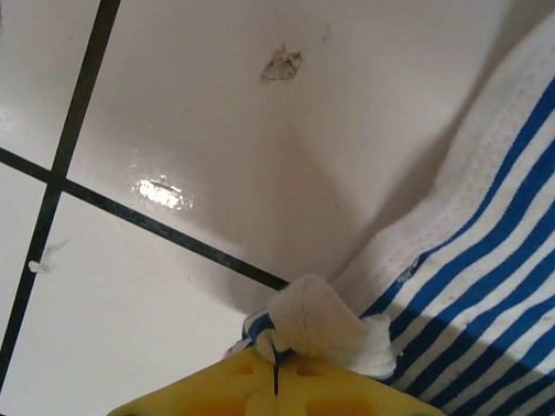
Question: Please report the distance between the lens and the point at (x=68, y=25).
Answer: 9.0 cm.

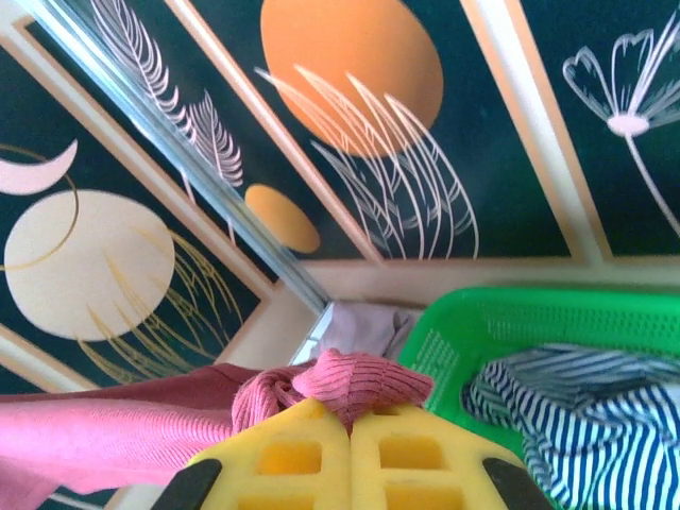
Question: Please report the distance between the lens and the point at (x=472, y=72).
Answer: 39.1 cm.

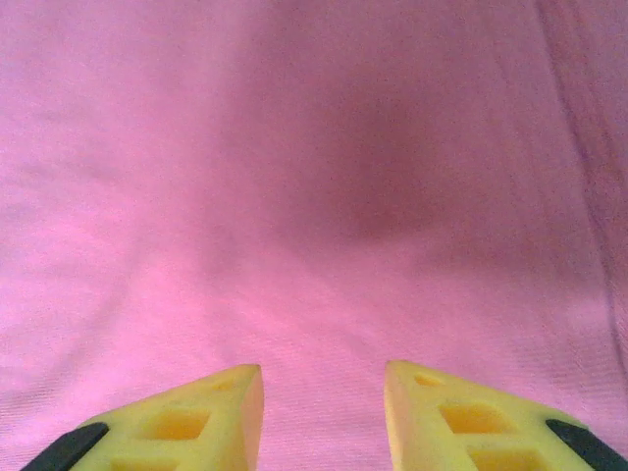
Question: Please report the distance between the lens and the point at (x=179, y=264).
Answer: 14.7 cm.

